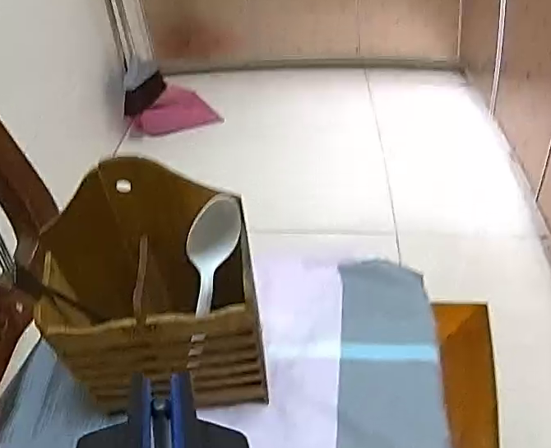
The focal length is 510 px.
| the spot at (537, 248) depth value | 1.08 m. |
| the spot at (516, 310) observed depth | 0.96 m. |
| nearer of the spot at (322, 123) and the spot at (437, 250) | The spot at (437, 250). |
